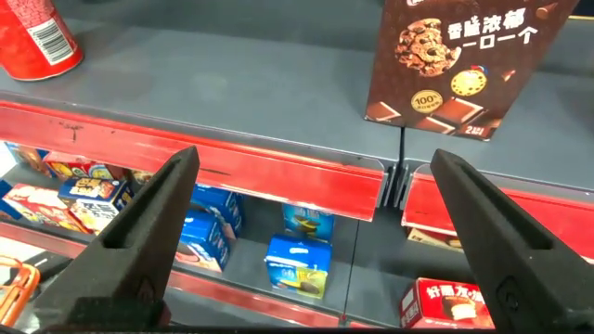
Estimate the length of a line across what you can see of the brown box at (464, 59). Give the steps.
Real size ~ 8.7 cm
Edge pixels: (379, 45), (533, 71)
Size in pixels = sqrt((533 - 379)**2 + (71 - 45)**2) = 156 px
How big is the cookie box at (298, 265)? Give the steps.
Real size ~ 9.8 cm
Edge pixels: (266, 258), (327, 272)
Size in pixels = sqrt((327 - 266)**2 + (272 - 258)**2) = 63 px
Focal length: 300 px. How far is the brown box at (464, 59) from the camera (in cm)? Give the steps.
Depth = focal length * real size / size in pixels = 300 * 8.7 / 156 = 16.7 cm
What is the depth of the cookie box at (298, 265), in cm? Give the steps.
Depth = focal length * real size / size in pixels = 300 * 9.8 / 63 = 46.7 cm
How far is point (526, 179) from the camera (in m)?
0.20
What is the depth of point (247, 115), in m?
0.25
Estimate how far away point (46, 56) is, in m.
0.28
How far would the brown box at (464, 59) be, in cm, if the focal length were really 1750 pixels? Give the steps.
Depth = focal length * real size / size in pixels = 1750 * 8.7 / 156 = 97.6 cm
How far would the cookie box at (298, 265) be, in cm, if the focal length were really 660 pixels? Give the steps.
Depth = focal length * real size / size in pixels = 660 * 9.8 / 63 = 102.7 cm
